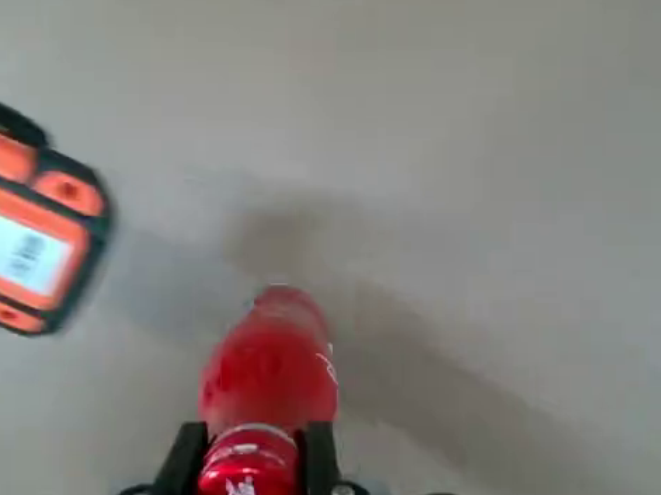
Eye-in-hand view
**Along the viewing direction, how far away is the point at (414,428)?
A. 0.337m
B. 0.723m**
A

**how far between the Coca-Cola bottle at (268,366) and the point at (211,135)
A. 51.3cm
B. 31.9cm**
B

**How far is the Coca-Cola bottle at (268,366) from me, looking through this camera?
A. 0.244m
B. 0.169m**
B

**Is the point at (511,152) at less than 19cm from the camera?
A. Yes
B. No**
B

